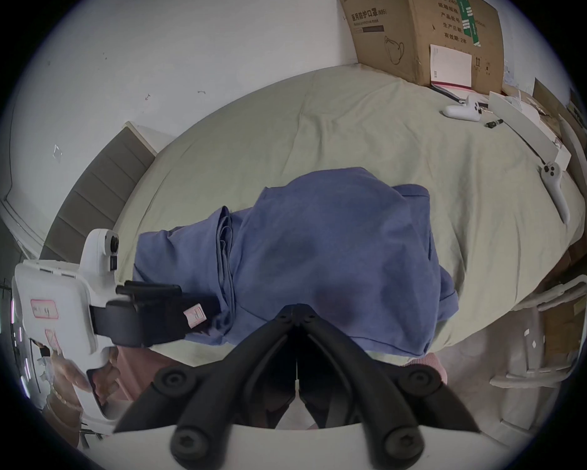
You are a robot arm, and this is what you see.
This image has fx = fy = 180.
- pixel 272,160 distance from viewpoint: 294 mm
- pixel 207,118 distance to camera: 791 mm
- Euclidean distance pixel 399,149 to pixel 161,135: 1410 mm
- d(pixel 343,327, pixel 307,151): 258 mm
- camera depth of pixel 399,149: 213 mm
